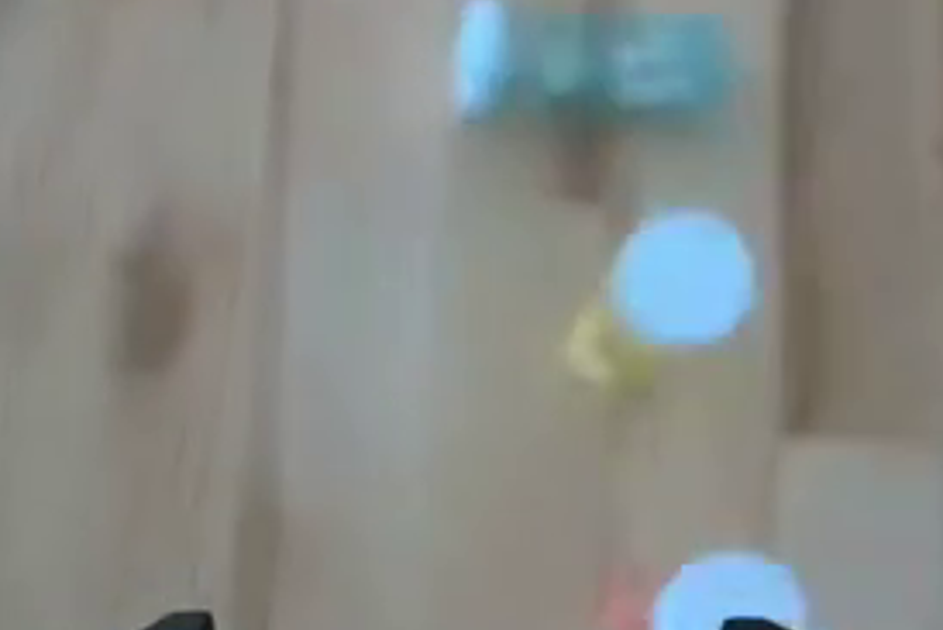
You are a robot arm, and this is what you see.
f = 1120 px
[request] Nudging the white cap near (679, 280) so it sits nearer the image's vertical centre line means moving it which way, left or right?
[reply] left
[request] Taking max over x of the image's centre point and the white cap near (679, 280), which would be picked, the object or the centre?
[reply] the object
